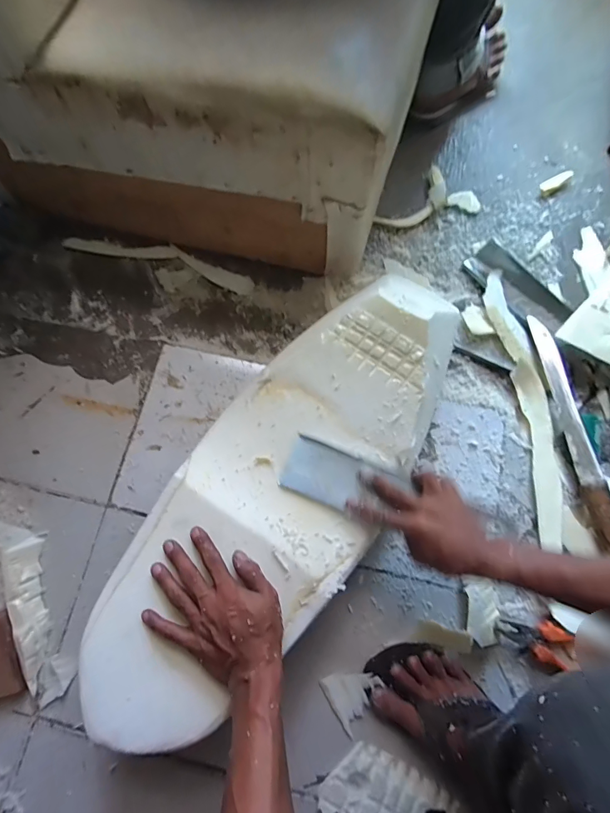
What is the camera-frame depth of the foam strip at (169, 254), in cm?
74.8
